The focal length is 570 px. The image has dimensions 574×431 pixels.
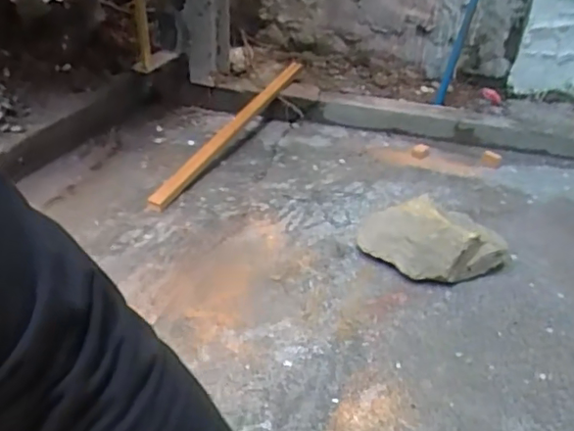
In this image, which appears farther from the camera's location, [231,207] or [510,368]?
[231,207]

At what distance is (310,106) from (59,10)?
2.373 ft

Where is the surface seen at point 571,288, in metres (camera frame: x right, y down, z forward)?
(0.440, 0.113, 0.887)

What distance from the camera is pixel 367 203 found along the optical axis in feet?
3.686

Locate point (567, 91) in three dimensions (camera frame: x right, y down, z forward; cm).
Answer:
(69.9, -30.8, 142.8)

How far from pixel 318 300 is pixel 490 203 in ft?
1.568

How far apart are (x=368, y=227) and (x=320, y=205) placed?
140 millimetres

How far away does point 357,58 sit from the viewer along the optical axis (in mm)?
1569

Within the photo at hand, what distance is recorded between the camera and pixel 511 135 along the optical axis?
1316 millimetres

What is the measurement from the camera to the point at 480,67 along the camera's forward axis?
4.957ft

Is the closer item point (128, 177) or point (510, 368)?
point (510, 368)

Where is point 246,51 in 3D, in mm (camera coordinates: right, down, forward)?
(-116, -468, 1636)

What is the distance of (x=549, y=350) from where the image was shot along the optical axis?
0.781m

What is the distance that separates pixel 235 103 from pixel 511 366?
3.126 feet

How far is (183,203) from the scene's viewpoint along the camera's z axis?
1063 millimetres

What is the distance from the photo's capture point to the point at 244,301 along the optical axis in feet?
2.730

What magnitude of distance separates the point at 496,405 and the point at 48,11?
147.1cm

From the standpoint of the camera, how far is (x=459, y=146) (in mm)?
1344

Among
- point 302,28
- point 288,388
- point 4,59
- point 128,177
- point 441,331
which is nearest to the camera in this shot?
point 288,388

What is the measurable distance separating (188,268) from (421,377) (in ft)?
1.288

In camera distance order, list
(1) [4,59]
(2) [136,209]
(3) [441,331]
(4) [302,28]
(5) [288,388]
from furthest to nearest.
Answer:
(4) [302,28], (1) [4,59], (2) [136,209], (3) [441,331], (5) [288,388]

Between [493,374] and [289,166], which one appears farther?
[289,166]

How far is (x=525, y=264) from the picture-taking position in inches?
37.21
